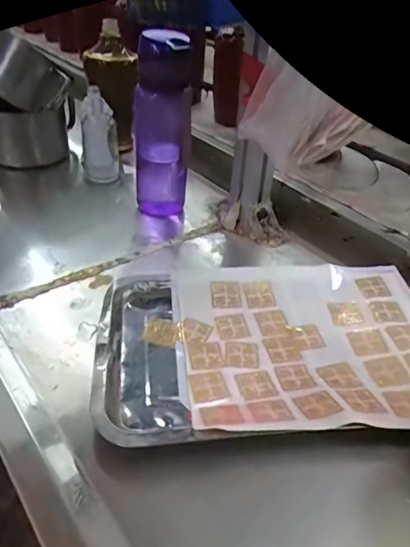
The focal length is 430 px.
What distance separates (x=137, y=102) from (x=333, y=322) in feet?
1.21

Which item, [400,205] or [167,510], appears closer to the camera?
[167,510]

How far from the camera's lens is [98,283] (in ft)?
1.65

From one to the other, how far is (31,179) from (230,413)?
530mm

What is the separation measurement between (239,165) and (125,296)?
0.23 m

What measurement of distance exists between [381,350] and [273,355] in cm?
10.7

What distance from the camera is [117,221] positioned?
2.412ft

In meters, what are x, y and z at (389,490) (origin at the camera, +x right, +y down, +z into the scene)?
(0.145, 0.171, 0.339)

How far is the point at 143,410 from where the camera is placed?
1.203 ft

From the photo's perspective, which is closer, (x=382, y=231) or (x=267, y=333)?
(x=267, y=333)

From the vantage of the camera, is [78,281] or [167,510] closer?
[167,510]

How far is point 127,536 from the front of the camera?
29.0 centimetres

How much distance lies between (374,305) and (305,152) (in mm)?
188

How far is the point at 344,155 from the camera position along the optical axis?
0.74m

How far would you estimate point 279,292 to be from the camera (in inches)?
19.29

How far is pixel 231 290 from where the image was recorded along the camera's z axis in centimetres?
48.3

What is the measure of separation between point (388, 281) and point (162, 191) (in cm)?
30.2

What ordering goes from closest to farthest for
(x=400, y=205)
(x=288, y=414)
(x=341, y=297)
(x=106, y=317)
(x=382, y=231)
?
(x=288, y=414), (x=106, y=317), (x=341, y=297), (x=382, y=231), (x=400, y=205)

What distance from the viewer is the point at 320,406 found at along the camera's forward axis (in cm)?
36.0

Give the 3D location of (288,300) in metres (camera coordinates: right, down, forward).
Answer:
(0.093, 0.030, 0.481)

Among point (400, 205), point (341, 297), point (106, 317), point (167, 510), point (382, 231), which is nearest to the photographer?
point (167, 510)

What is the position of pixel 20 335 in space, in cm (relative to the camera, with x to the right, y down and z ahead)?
(-18.3, 6.1, 42.7)

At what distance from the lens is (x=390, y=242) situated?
528mm
